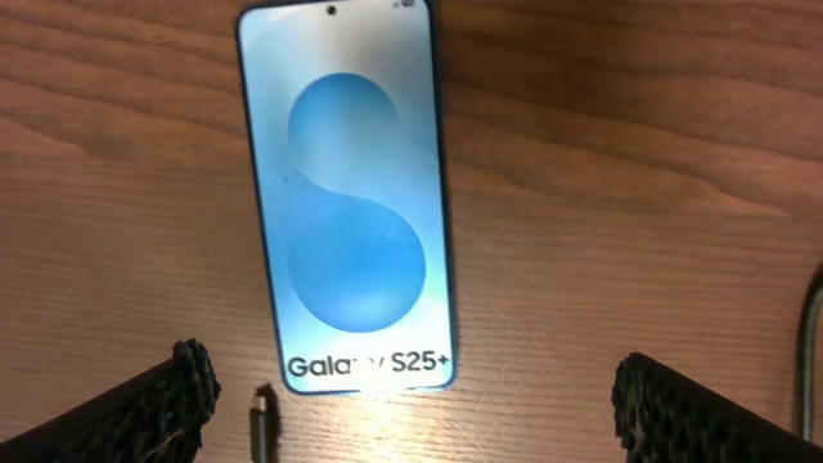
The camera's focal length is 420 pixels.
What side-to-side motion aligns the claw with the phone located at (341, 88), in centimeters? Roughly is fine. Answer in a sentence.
Taken left-right from the claw, the phone located at (341, 88) is located 3 centimeters left.
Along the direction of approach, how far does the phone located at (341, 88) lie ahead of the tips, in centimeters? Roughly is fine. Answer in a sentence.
The fingertips would draw level with the phone located at (341, 88) after a forward move of 9 centimeters.
